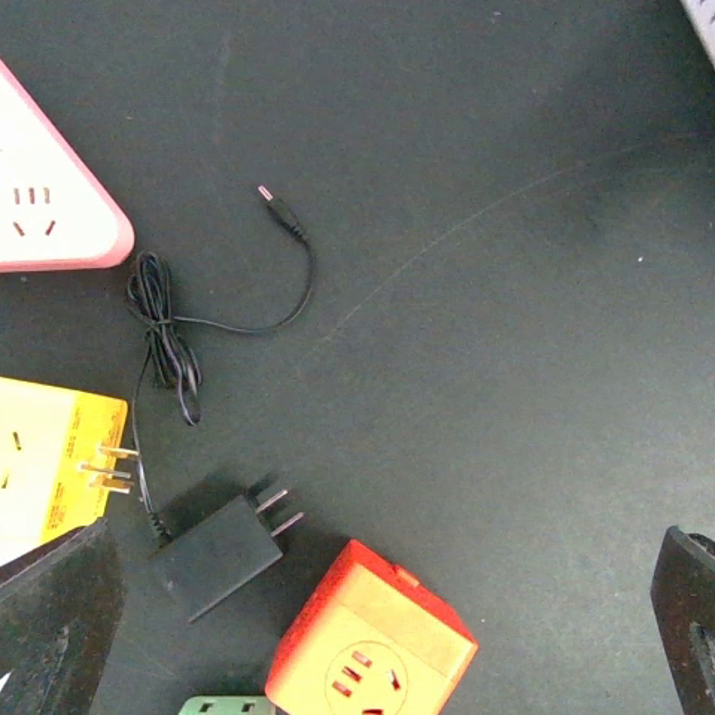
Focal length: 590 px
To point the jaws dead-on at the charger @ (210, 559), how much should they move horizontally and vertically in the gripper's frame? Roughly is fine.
left: 8 centimeters and down: 11 centimeters

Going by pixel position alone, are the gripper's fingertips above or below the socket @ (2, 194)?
below

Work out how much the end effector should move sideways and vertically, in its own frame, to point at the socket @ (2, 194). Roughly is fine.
left: 17 centimeters and up: 3 centimeters

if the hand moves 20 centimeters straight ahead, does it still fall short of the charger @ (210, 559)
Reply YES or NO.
NO

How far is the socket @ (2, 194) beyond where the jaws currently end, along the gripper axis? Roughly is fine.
roughly 19 centimeters

